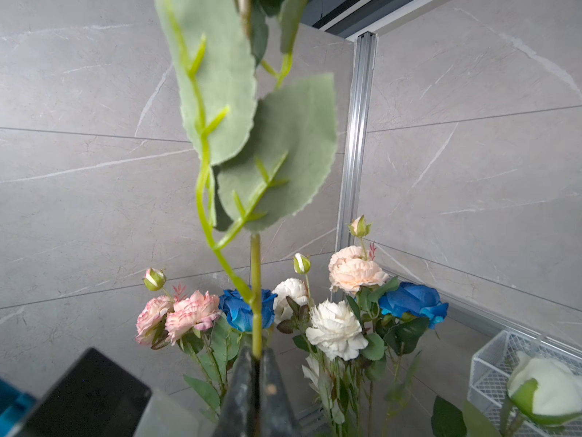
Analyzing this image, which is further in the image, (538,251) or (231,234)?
(538,251)

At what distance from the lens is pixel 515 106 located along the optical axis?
42.0 cm

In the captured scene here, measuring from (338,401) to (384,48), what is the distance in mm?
657

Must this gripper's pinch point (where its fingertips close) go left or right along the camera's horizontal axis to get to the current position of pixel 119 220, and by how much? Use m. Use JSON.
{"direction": "left", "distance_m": 0.294}

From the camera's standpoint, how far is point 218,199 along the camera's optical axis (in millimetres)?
67

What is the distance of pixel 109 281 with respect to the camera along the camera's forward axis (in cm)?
40.5

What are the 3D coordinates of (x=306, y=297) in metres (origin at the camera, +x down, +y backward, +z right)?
(0.109, -0.368, 0.021)

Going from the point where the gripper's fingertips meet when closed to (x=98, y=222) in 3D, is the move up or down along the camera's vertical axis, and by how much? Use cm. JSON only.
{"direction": "up", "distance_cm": 4.4}

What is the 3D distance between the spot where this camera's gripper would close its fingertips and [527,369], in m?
0.319

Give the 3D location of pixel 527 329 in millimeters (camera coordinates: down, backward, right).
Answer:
(158, -422, 357)

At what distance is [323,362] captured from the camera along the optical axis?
337 millimetres

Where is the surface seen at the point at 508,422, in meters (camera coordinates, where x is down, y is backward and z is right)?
(0.194, -0.280, 0.219)

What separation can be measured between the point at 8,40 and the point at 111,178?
207 mm

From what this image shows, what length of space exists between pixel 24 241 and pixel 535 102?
0.791m

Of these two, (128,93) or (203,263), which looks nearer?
(128,93)

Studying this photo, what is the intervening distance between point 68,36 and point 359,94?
0.586 meters

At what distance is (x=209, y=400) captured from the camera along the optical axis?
0.272 meters

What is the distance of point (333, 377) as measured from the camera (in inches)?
12.53

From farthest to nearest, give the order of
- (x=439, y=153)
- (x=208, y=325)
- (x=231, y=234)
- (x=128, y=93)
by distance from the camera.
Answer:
(x=439, y=153) → (x=128, y=93) → (x=208, y=325) → (x=231, y=234)

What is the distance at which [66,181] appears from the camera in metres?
0.348

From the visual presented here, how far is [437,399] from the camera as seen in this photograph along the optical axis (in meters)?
0.364

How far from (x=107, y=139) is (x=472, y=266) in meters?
0.668

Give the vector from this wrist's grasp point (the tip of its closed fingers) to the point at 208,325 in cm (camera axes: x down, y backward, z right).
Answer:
(6.8, -18.7, -8.8)

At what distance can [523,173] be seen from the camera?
41.8 cm

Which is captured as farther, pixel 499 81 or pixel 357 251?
pixel 499 81

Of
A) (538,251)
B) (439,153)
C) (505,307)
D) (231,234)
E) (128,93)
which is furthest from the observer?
(439,153)

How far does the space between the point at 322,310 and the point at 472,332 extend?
0.339 metres
